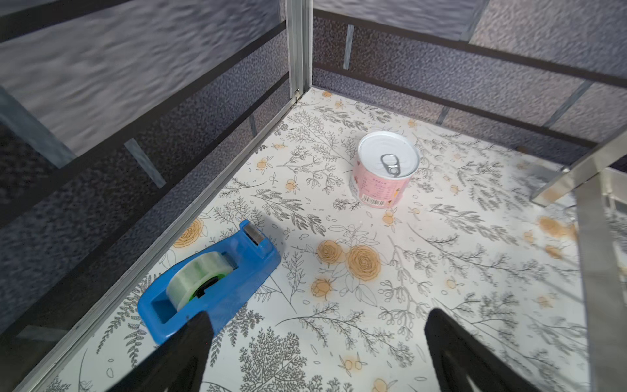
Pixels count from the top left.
the pink-and-white can @ <386, 170> distance to camera (inches) = 10
the surface at <195, 87> or the surface at <535, 378> farther away = surface at <195, 87>
depth of the blue tape dispenser @ <210, 285> (inches) = 8
camera-to-surface at <347, 200> distance (inches) = 12
the surface at <422, 376> depth value (inches) = 8
the surface at <190, 141> distance from lens (inches) = 12
depth of the surface at <112, 135> (inches) = 8
the surface at <389, 84> distance from viewpoint (inches) = 17
